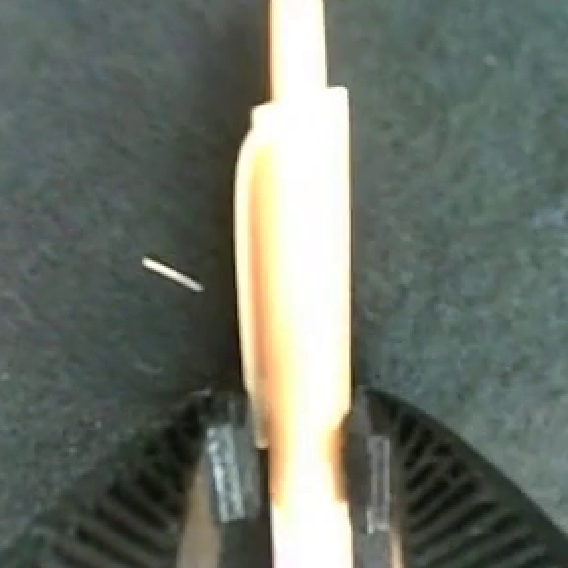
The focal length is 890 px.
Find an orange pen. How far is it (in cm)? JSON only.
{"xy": [296, 231], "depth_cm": 10.3}
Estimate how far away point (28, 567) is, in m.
0.09
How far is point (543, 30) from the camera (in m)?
0.10
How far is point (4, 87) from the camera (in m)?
0.10
